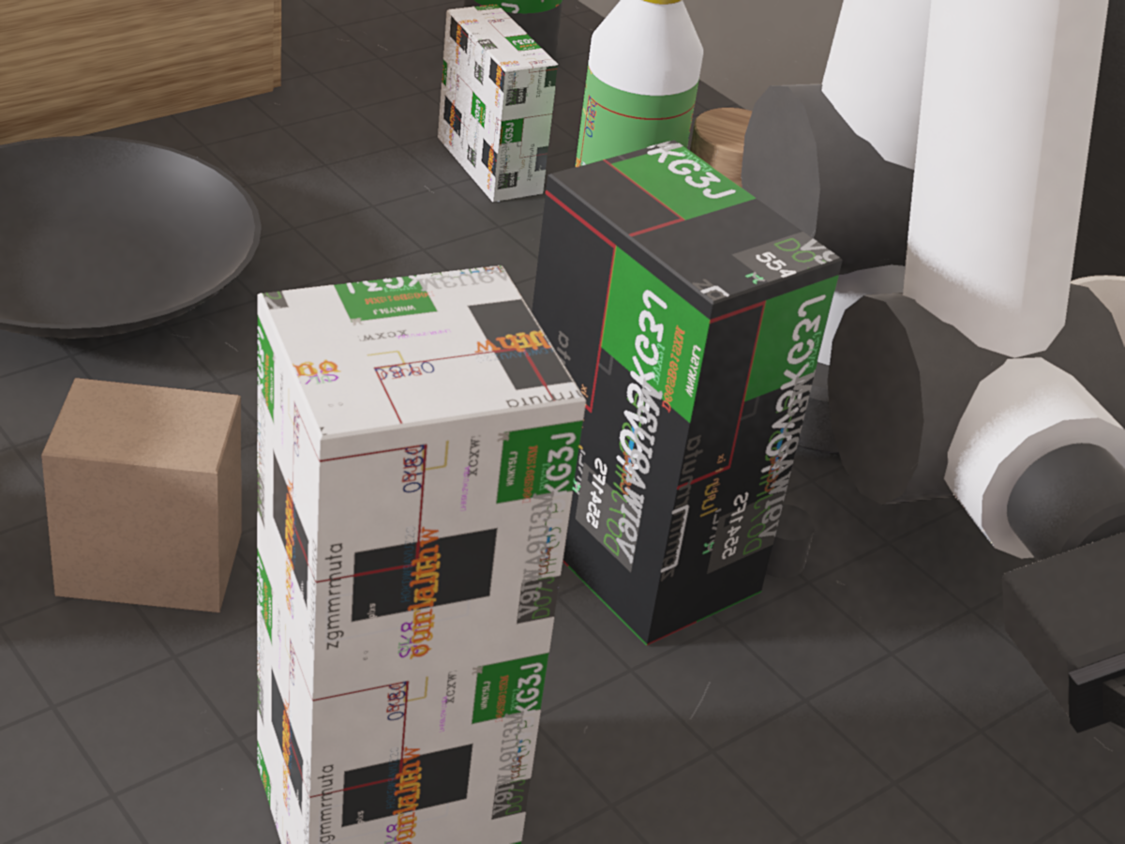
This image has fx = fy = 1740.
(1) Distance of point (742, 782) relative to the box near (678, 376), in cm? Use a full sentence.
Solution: The 3D distance between the box near (678, 376) and point (742, 782) comes to 15.1 cm.
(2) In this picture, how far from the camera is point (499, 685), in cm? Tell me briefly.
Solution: Point (499, 685) lies at roughly 52.7 cm from the camera.
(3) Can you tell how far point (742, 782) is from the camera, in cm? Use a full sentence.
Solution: Seen from the camera, point (742, 782) lies at a depth of 63.1 cm.
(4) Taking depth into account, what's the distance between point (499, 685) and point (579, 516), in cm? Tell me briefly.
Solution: Between point (499, 685) and point (579, 516), the distance is 17.2 cm.
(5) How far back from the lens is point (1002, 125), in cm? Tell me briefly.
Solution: The picture puts point (1002, 125) at a depth of 62.9 cm.
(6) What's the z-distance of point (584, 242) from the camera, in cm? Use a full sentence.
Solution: From the look of it, point (584, 242) is 63.2 cm from the camera.
